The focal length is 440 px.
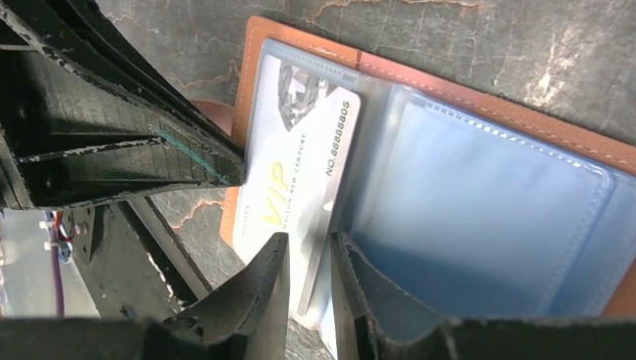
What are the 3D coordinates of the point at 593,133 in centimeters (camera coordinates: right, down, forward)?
(6.2, -1.0, 9.8)

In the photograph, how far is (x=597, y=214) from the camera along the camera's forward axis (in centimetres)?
9.4

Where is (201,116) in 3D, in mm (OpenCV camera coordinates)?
(-46, -25, 174)

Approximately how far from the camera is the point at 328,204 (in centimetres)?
14.6

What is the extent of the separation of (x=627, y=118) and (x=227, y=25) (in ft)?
0.509

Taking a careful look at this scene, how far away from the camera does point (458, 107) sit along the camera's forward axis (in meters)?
0.120

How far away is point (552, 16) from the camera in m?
0.102

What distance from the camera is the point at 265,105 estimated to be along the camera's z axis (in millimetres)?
168

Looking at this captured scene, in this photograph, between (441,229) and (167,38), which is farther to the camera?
(167,38)

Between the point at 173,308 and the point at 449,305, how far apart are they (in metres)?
0.195

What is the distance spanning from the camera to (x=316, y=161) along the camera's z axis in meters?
0.149

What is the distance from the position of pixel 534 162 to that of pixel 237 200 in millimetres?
126

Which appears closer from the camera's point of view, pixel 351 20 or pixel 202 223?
pixel 351 20

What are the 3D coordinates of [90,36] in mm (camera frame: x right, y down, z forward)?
(-80, -50, 152)

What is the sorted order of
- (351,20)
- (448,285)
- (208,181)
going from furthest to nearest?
(208,181)
(351,20)
(448,285)

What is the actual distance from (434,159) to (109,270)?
0.953ft

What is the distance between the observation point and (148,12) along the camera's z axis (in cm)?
24.5

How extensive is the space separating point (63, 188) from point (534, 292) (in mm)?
168

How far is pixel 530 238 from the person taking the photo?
10.4cm

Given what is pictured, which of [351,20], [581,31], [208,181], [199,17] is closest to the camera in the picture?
[581,31]

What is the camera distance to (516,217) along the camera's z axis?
106 mm

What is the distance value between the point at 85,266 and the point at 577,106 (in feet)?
1.255
